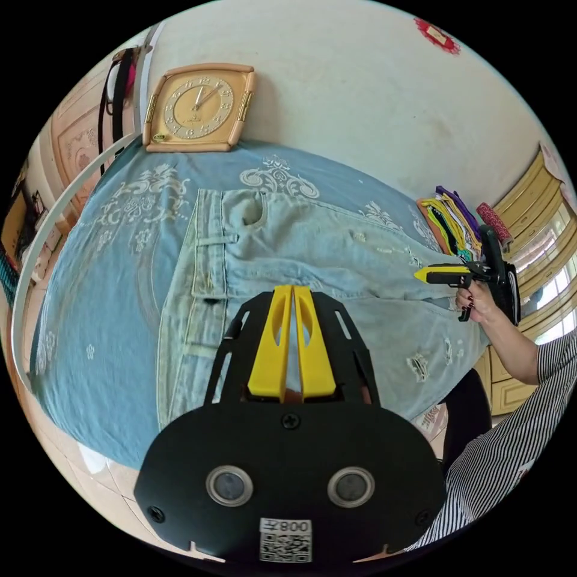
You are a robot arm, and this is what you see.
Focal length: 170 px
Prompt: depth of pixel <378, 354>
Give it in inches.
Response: 11.3 inches.

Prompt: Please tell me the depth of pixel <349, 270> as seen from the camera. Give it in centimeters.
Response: 33.9 centimeters.

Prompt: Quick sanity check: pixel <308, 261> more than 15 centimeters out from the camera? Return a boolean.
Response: True

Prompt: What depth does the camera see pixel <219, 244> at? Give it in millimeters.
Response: 305 millimeters.

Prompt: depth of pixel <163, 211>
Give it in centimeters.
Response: 30.1 centimeters.

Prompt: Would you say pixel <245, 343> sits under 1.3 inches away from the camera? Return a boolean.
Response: False

